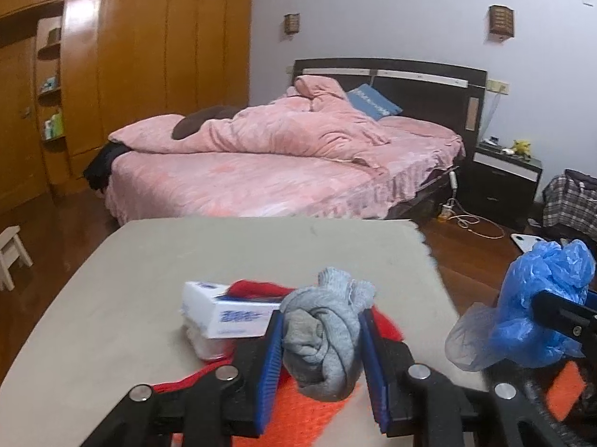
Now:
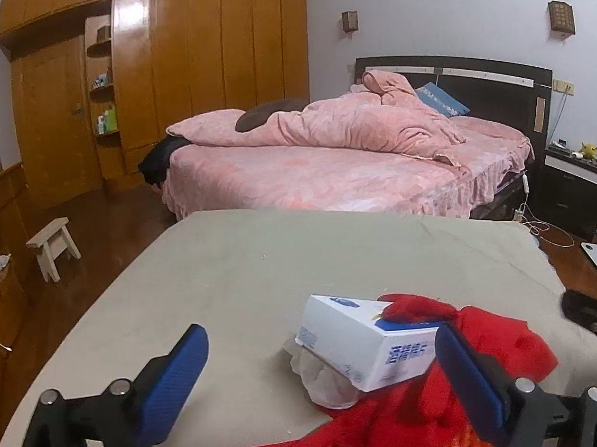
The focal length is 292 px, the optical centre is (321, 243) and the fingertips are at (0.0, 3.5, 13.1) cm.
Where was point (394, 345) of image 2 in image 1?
[224, 310]
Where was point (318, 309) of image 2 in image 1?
[188, 290]
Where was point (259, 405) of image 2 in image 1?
[166, 361]
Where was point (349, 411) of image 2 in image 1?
[217, 360]
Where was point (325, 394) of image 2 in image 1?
[202, 350]
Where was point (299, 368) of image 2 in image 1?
[192, 335]
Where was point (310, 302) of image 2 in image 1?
[184, 286]
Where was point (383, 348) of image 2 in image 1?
[216, 311]
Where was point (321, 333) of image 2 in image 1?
[189, 305]
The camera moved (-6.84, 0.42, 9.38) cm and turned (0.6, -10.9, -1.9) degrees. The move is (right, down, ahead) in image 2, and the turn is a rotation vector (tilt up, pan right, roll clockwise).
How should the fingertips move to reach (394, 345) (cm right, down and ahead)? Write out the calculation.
Same point in image 1: (224, 310)
Lens distortion: too large to triangulate
Depth ≈ 12.8 cm
Right of the camera ≈ 3.4 cm
Down from the camera ≈ 4.8 cm
Offset = (right, down, depth) - fingertips = (3.4, 4.8, 12.8) - (0.0, 3.5, 13.1) = (3.4, 1.3, -0.3) cm
Between the fingers? maybe
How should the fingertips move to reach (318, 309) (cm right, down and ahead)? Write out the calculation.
Same point in image 1: (188, 290)
Lens distortion: too large to triangulate
Depth ≈ 15.6 cm
Right of the camera = (x - centre x) * depth / focal length = (318 - 321) * 15.6 / 292 = -0.2 cm
Down from the camera = (y - centre y) * depth / focal length = (309 - 243) * 15.6 / 292 = 3.5 cm
Offset = (right, down, depth) - fingertips = (-0.2, 3.5, 15.6) - (0.0, 3.5, 13.1) = (-0.2, 0.0, 2.5) cm
Between the fingers? no
